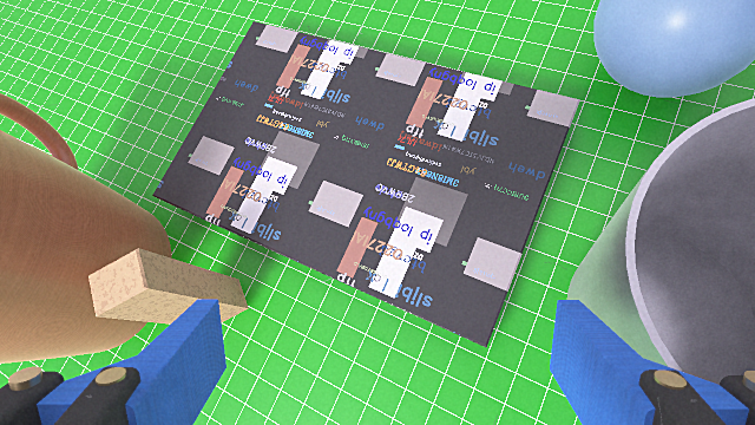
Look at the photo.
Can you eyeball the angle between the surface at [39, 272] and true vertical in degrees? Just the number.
2
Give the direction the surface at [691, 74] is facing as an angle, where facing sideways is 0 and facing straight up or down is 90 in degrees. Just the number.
9
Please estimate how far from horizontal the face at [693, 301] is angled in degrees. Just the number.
0
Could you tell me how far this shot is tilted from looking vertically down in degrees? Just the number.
22
